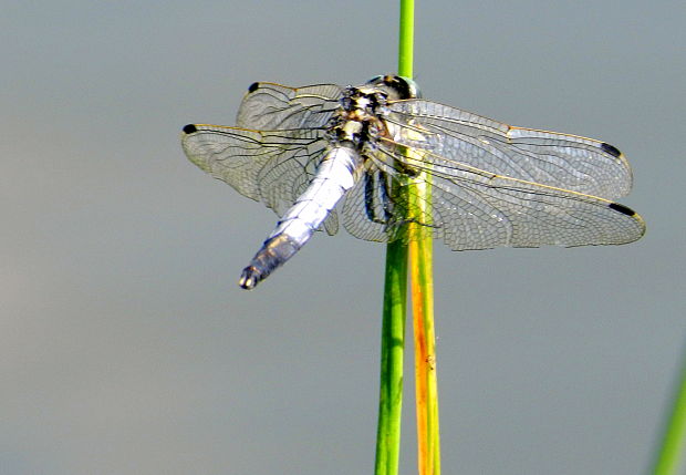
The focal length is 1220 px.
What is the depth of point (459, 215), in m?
0.161
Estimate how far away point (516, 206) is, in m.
0.159
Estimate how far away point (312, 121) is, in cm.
16.9
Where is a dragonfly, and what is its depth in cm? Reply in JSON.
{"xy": [404, 154], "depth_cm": 16.0}
